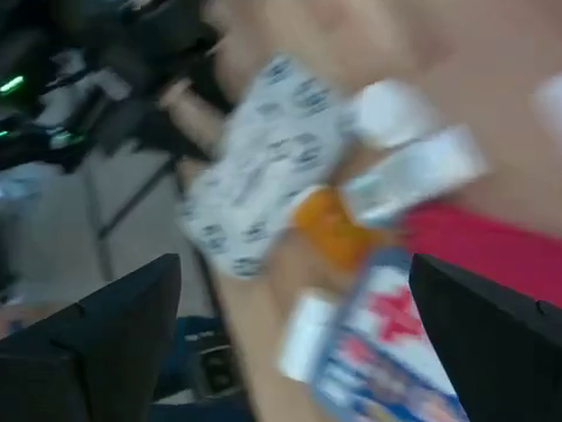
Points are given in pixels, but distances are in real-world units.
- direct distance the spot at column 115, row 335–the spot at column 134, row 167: 221.9 centimeters
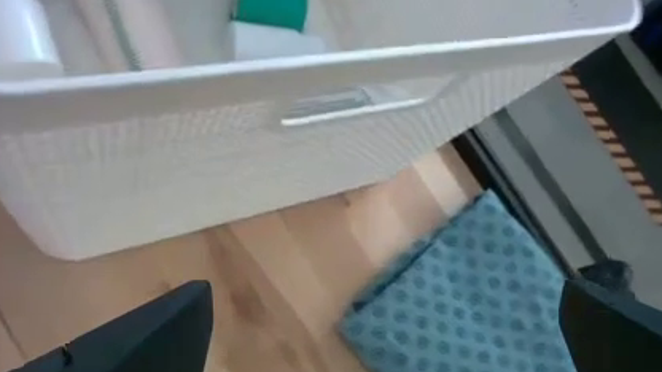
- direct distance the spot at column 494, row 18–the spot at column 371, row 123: 13.3 centimeters
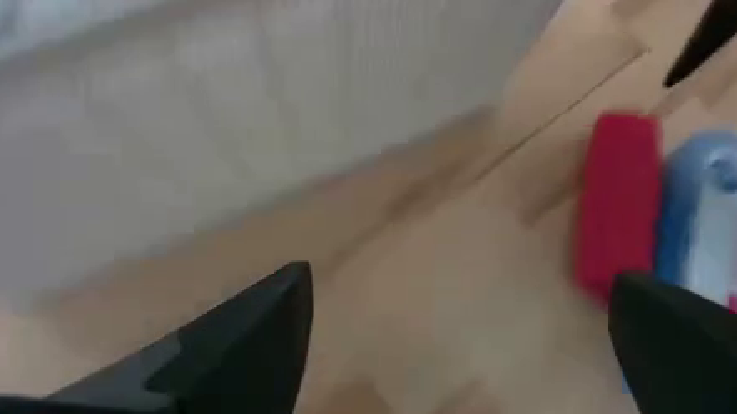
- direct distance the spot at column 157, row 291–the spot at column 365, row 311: 12.5 centimeters
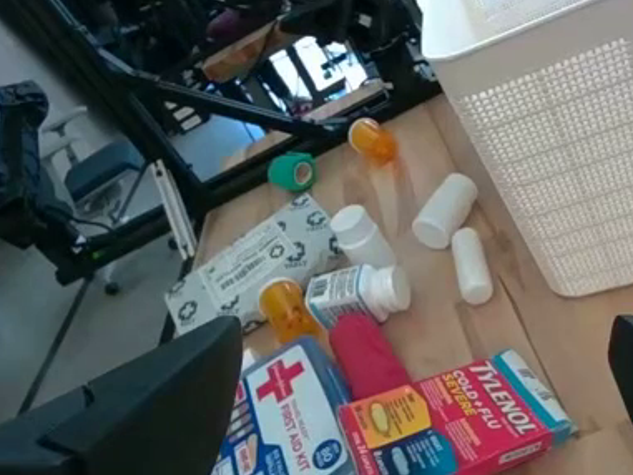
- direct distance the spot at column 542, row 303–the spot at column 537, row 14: 32.3 centimeters
